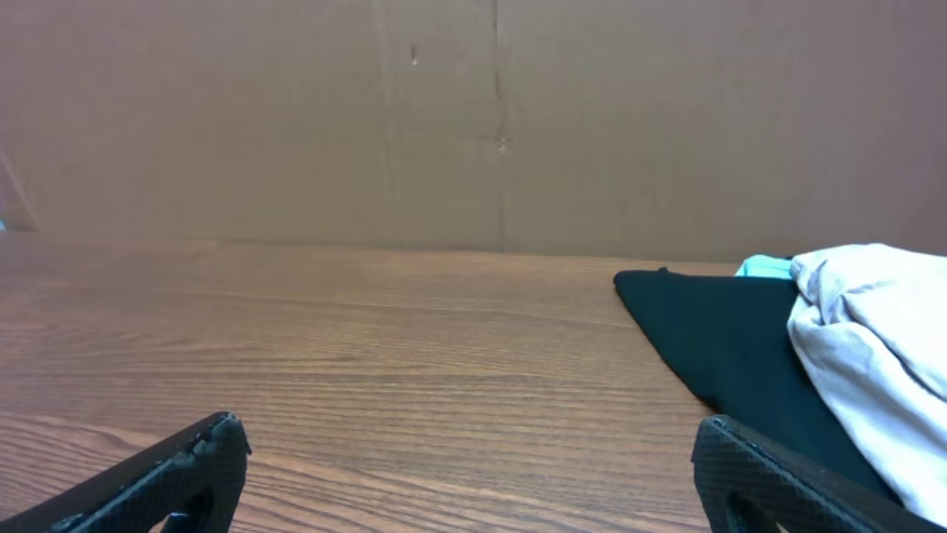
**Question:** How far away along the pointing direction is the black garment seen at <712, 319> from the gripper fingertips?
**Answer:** 31.8 centimetres

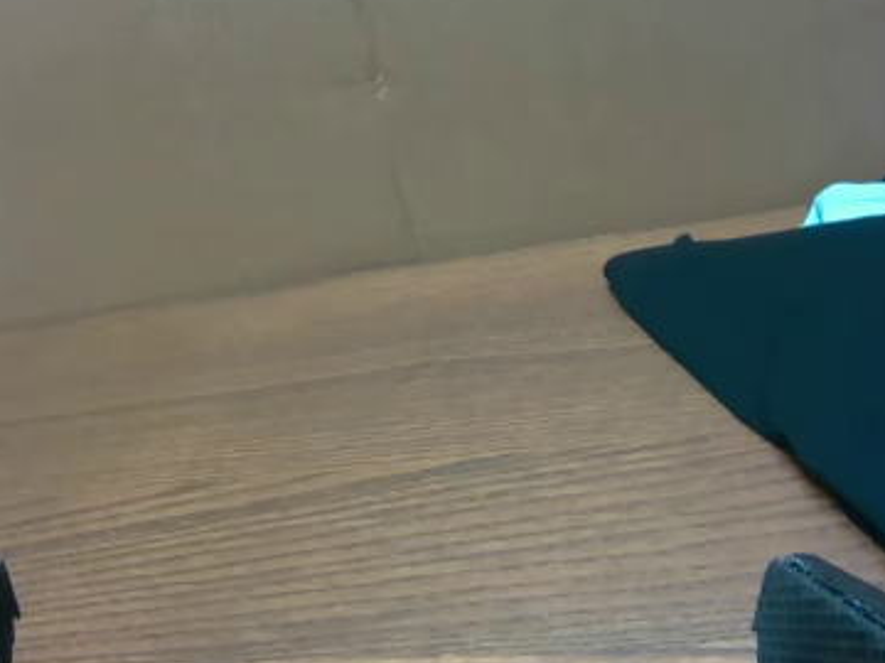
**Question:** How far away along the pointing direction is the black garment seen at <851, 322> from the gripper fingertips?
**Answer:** 30.0 centimetres

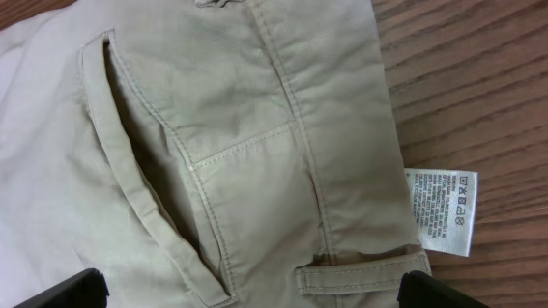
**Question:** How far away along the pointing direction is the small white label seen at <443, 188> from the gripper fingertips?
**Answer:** 6.8 centimetres

